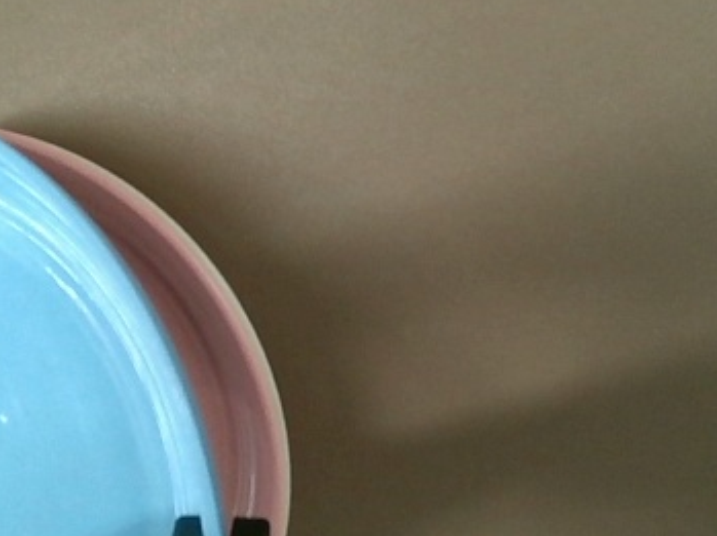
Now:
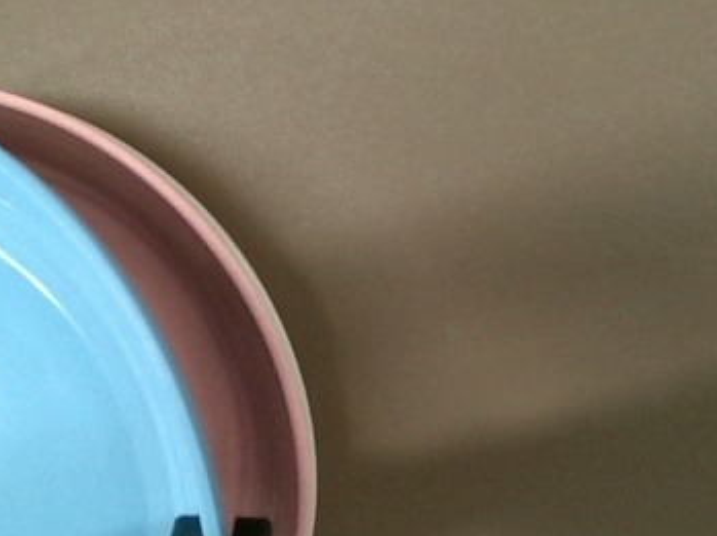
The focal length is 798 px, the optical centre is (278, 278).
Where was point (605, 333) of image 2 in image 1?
[546, 334]
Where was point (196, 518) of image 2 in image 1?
on the gripper
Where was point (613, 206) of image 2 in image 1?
[550, 218]
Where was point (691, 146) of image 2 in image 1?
[619, 163]
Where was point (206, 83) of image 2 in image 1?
[179, 111]
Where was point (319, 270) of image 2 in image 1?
[286, 280]
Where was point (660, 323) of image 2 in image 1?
[595, 323]
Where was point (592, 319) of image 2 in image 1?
[534, 321]
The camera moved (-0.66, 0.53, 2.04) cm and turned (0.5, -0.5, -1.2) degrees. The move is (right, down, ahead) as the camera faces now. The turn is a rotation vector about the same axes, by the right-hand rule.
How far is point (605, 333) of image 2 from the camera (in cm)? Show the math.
Match in image 1: (546, 334)
Lens distortion: small
Without the rotation = (546, 334) rotated by (-0.5, 0.5, 1.2) degrees = (553, 347)
Disparity in x = 553 - 605 = -52 px
Pixels from centre = 553 - 278 = 275 px
Depth = (focal length × move right - pixels from centre × move ahead) / disparity = (798 × (-0.66) - 275 × 2.04) / (-52) = (-526.68 - 561) / (-52) = -1087.68 / (-52) = 20.9 cm
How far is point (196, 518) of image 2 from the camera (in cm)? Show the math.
Match in image 1: it moves with the camera, so can't triangulate
Depth ≈ 15.5 cm
